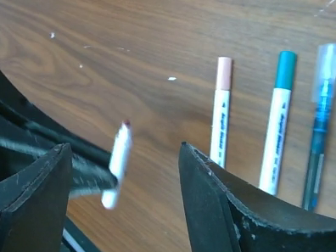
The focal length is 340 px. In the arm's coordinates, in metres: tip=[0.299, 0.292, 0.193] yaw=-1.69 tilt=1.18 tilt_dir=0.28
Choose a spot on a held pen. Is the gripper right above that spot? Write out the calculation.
Held pen: pixel (120, 157)
Where the gripper would land: (267, 153)
Error right in the image ≈ -0.044 m
Error up in the image ≈ -0.002 m
Image right, in the arm's axes = (cos(yaw), sin(yaw)) = (cos(-1.69), sin(-1.69)) = (-0.119, -0.993)
Image up, in the arm's axes = (-sin(yaw), cos(yaw)) = (0.993, -0.119)
Move = error right × image right + error up × image up = -0.044 × (-0.119, -0.993) + (-0.002) × (0.993, -0.119) = (0.003, 0.044) m
Goal = tip + move = (0.299, 0.292) + (0.003, 0.044) = (0.302, 0.336) m
Distance to move = √(0.003² + 0.044²) = 0.044 m
Lined up (within 0.02 m)? 0.044 ≥ 0.02, so no
